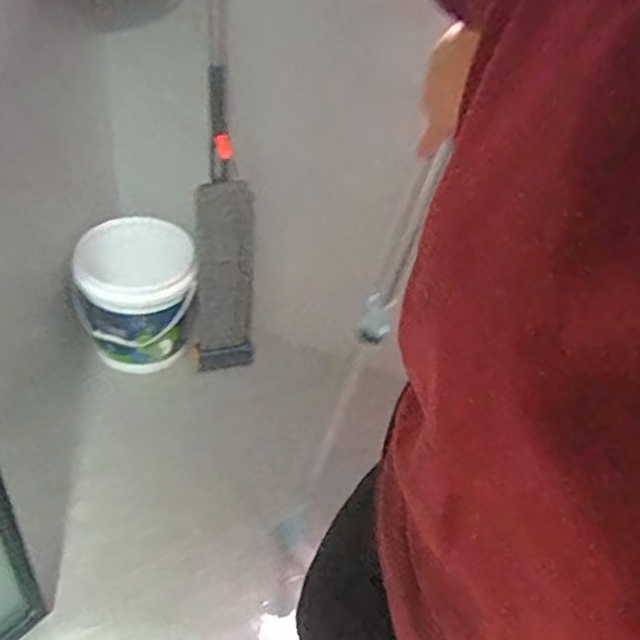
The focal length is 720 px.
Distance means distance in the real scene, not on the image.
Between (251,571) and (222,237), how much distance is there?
0.673 m

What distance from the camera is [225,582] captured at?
1229 mm

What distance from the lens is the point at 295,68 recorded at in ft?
5.011

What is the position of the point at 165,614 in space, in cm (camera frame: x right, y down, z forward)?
(-26.9, 51.5, 117.8)

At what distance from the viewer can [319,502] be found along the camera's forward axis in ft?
4.021

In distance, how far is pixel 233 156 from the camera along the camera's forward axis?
1.421m

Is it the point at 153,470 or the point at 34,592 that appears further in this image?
the point at 153,470

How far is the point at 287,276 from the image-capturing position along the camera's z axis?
1678 millimetres

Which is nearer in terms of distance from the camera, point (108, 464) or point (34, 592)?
point (34, 592)

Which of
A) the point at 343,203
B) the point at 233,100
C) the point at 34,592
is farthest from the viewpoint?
the point at 343,203

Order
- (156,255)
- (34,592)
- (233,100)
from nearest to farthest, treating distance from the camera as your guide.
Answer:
(34,592)
(233,100)
(156,255)

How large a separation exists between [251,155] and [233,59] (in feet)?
0.567

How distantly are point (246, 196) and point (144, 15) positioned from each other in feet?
1.243

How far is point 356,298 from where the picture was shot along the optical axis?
1.775 metres

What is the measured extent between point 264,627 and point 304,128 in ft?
3.307

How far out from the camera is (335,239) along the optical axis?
1.741 m

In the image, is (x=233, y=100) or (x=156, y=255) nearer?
(x=233, y=100)

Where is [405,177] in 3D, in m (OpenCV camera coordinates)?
(0.195, -0.329, 1.802)

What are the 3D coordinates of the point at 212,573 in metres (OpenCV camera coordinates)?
(-0.194, 0.458, 1.235)

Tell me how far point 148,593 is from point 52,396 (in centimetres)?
50.8

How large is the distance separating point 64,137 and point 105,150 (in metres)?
0.154

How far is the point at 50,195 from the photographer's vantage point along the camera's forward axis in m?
1.488

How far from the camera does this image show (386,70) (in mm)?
1693
